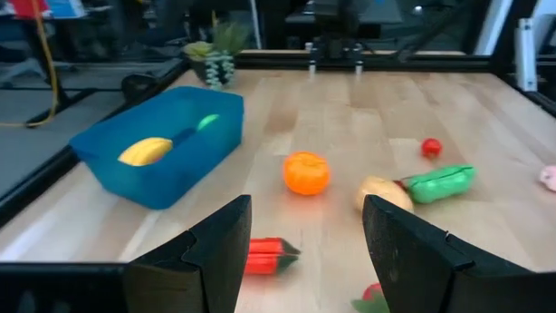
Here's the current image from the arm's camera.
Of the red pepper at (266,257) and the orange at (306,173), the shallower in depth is the red pepper.
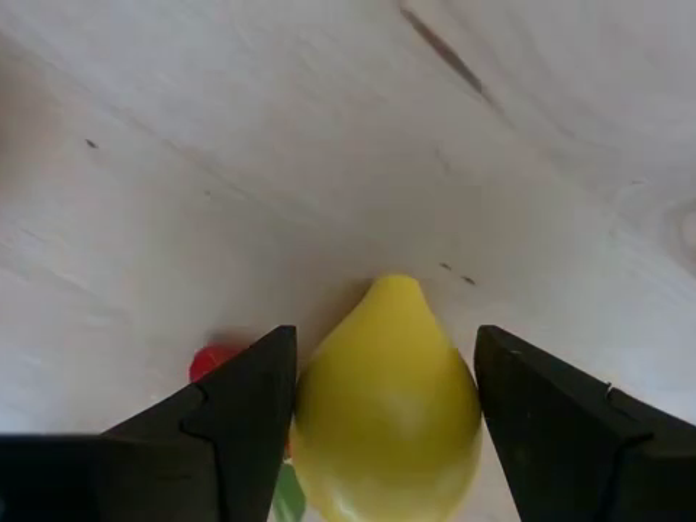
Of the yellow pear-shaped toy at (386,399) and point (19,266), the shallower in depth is the yellow pear-shaped toy at (386,399).
